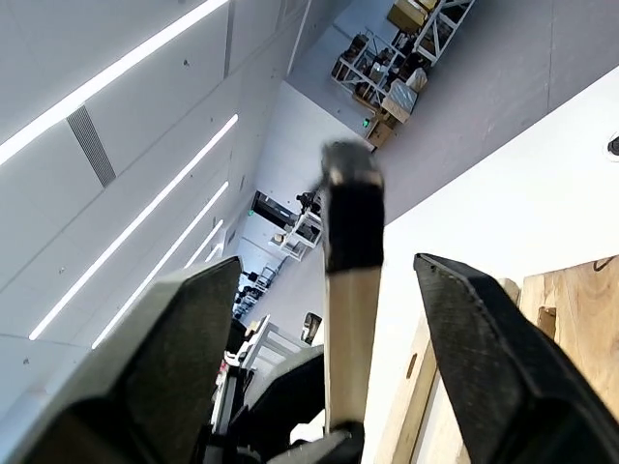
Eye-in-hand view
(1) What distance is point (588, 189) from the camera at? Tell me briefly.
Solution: The estimated depth of point (588, 189) from the camera is 27.2 centimetres.
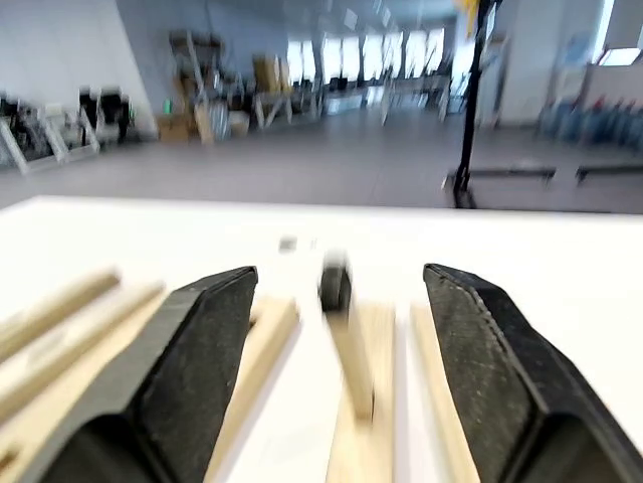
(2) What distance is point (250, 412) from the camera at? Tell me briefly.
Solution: The estimated depth of point (250, 412) from the camera is 22.6 centimetres.
